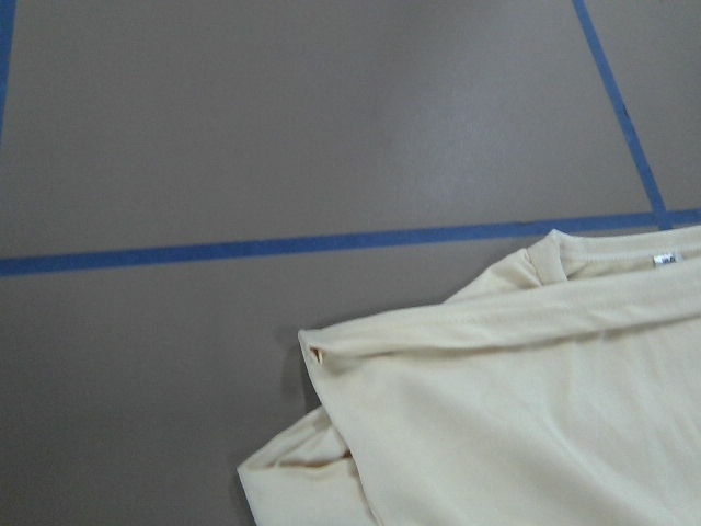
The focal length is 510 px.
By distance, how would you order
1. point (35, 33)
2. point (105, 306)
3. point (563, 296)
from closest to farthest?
1. point (105, 306)
2. point (563, 296)
3. point (35, 33)

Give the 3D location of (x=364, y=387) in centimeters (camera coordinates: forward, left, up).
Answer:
(25.3, -0.7, -6.0)

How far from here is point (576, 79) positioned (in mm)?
360

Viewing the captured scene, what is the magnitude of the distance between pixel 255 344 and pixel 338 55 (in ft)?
0.654

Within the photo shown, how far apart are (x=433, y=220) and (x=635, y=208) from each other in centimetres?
13.7

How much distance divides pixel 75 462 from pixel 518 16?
396mm

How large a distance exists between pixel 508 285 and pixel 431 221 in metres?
0.058

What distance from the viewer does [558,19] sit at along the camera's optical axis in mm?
378

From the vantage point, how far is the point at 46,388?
0.247 meters

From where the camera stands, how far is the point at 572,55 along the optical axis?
0.367 metres

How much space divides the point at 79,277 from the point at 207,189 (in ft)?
0.271

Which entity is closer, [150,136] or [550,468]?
[550,468]

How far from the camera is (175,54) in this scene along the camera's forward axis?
321 mm

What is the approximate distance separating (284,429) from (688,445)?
213 mm

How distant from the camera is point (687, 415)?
27.5cm

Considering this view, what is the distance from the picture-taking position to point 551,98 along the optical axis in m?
0.351

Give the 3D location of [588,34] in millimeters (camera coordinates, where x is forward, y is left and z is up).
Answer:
(376, -176, 171)

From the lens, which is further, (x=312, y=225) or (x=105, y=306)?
(x=312, y=225)

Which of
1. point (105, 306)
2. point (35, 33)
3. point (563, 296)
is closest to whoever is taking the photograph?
point (105, 306)

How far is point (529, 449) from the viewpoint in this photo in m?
0.251

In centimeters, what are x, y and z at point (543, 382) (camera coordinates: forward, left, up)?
(27.2, -10.3, -6.2)

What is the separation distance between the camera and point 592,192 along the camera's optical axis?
0.329 metres
